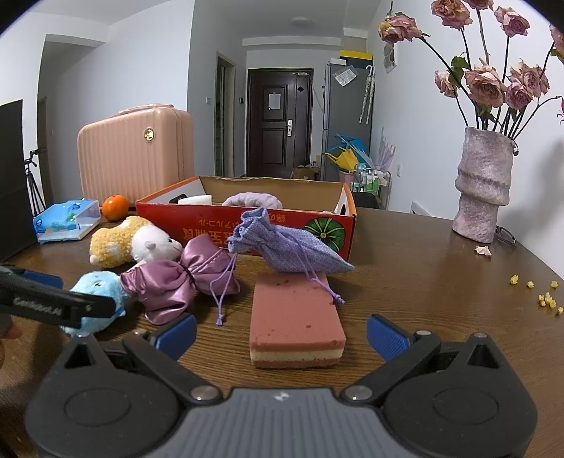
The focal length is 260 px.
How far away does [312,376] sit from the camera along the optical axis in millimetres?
188

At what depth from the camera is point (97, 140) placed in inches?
18.73

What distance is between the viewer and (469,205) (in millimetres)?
456

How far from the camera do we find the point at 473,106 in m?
0.68

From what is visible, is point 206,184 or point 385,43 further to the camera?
point 385,43

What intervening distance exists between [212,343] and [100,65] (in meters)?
3.89

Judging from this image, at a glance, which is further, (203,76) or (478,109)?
(203,76)

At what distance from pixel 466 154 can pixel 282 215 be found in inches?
17.12

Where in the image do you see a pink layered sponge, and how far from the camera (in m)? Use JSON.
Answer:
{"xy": [296, 314], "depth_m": 0.207}

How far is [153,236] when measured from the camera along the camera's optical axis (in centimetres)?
30.3

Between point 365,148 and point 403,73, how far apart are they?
1.32 meters

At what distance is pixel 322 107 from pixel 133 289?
4.79 m

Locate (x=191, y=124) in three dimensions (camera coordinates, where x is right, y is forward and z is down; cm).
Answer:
(-22.8, 56.8, -32.2)

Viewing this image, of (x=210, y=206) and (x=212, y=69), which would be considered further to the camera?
(x=212, y=69)

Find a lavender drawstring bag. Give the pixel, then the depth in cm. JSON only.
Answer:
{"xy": [286, 247], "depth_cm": 23.5}

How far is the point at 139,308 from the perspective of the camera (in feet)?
0.81

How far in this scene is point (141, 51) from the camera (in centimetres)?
201.8

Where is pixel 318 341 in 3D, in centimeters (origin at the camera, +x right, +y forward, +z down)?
(2.5, 18.0, 6.2)

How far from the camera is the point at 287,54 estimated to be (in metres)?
3.64
